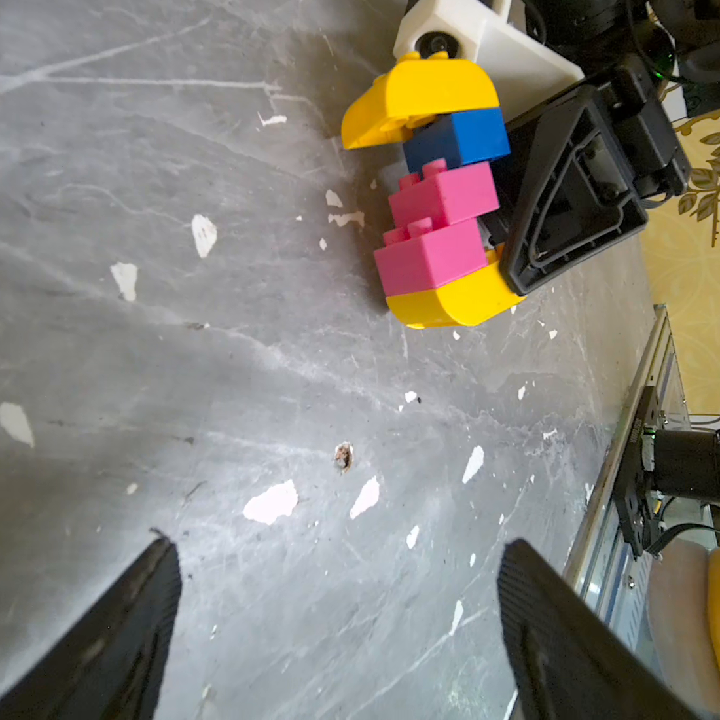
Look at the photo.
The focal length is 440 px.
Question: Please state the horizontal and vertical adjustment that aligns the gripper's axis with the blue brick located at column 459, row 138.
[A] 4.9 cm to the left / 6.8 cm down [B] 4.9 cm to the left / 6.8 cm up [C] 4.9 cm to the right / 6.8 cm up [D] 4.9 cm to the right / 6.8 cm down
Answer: [C]

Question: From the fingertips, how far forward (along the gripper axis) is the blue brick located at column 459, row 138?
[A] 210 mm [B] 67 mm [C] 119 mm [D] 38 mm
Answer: [C]

